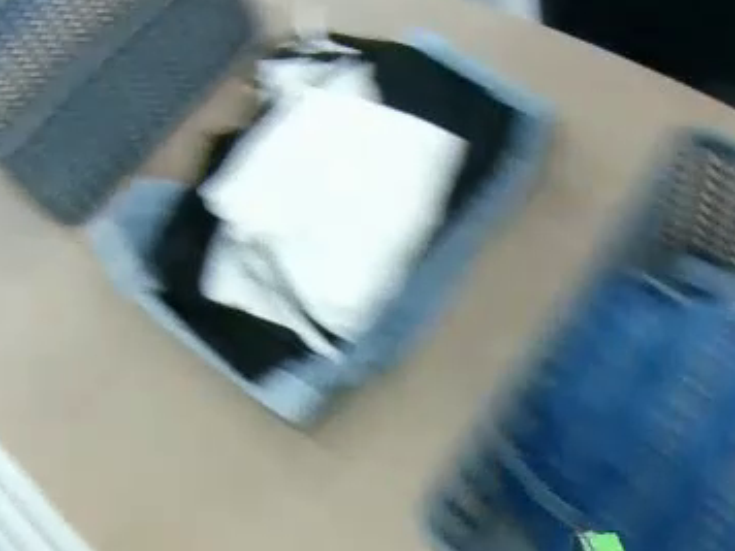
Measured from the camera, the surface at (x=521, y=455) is 16.3 in away.
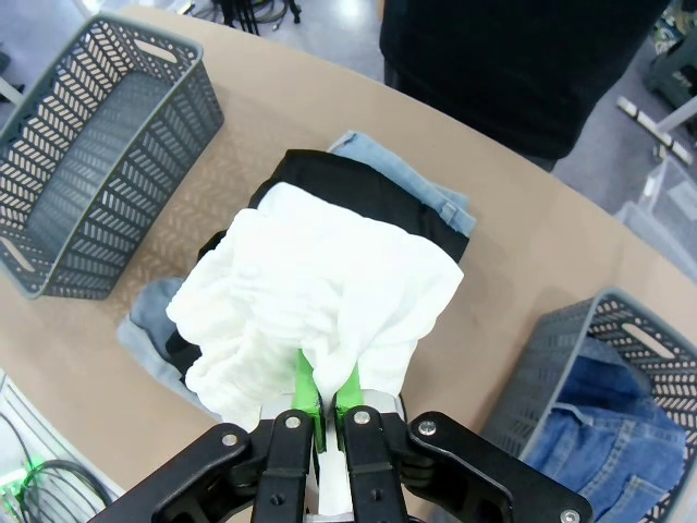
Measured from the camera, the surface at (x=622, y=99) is 56.1 in away.
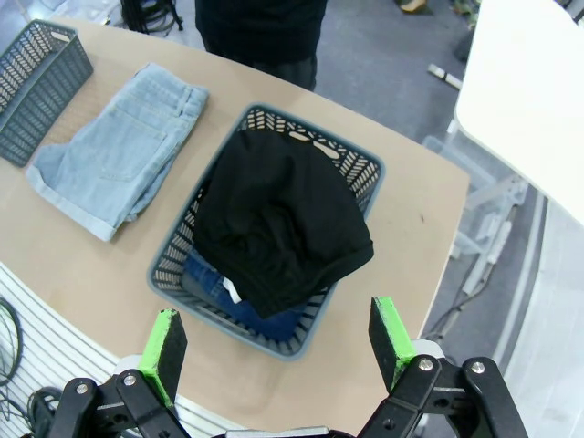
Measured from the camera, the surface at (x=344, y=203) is 15.1 in away.
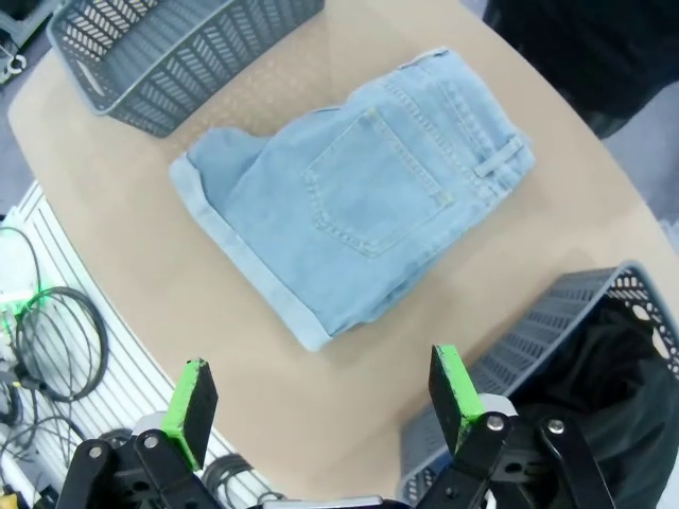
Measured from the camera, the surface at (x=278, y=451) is 16.6 in away.
